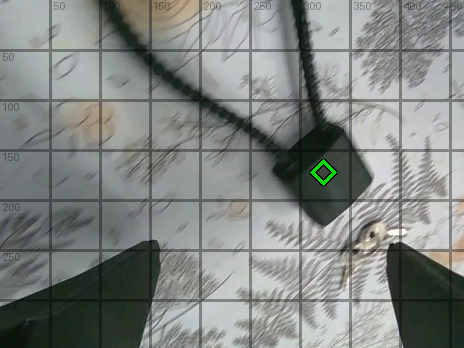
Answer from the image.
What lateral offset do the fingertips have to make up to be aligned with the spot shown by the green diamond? 0.8 inches to the right
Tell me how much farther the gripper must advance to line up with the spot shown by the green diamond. roughly 1.1 inches
